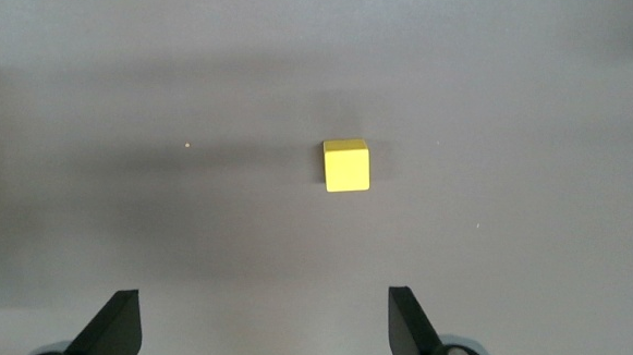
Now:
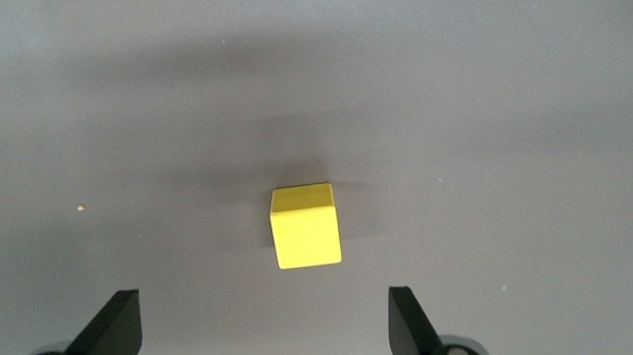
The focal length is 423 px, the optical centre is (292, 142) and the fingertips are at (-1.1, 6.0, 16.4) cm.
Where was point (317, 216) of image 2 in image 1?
[355, 154]
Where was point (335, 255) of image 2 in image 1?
[365, 183]
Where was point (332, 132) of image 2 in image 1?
[367, 103]
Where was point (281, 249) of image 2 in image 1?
[329, 177]
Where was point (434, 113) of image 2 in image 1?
[438, 96]
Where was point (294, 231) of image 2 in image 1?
[339, 164]
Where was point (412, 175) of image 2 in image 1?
[420, 138]
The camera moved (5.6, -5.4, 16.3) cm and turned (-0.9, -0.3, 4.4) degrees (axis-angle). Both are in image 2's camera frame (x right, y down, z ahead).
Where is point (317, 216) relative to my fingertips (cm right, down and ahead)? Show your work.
Match in image 1: (355, 154)
Lens distortion: small
With the camera's turn undone = (355, 154) rotated by (0.9, 0.3, -4.4) degrees = (358, 142)
Shift in y = 142 - 216 = -74 px
Pixels from centre = 142 - 142 = 0 px
Depth = (focal length * move down - pixels from centre * move ahead) / shift = (423 * (-5.4) - 0 * 16.3) / (-74) = (-2284.2 - 0) / (-74) = -2284.2 / (-74) = 30.9 cm
Right of the camera = (x - centre x) * depth / focal length = (317 - 292) * 30.9 / 423 = 1.8 cm
Down from the camera = (y - centre y) * depth / focal length = (216 - 142) * 30.9 / 423 = 5.4 cm
Offset = (right, down, depth) - fingertips = (1.8, 5.4, 30.9) - (-1.1, 6.0, 16.4) = (2.9, -0.6, 14.5) cm
Between the fingers? no
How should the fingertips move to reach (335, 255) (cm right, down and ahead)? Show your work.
Match in image 1: (365, 183)
Lens distortion: small
With the camera's turn undone = (365, 183) rotated by (0.9, 0.3, -4.4) degrees = (370, 171)
Shift in y = 171 - 255 = -84 px
Pixels from centre = 171 - 142 = 29 px
Depth = (focal length * move down - pixels from centre * move ahead) / shift = (423 * (-5.4) - 29 * 16.3) / (-84) = (-2284.2 - 472.7) / (-84) = -2756.9 / (-84) = 32.8 cm
Right of the camera = (x - centre x) * depth / focal length = (335 - 292) * 32.8 / 423 = 3.3 cm
Down from the camera = (y - centre y) * depth / focal length = (255 - 142) * 32.8 / 423 = 8.8 cm
Offset = (right, down, depth) - fingertips = (3.3, 8.8, 32.8) - (-1.1, 6.0, 16.4) = (4.4, 2.8, 16.4) cm
Between the fingers? no
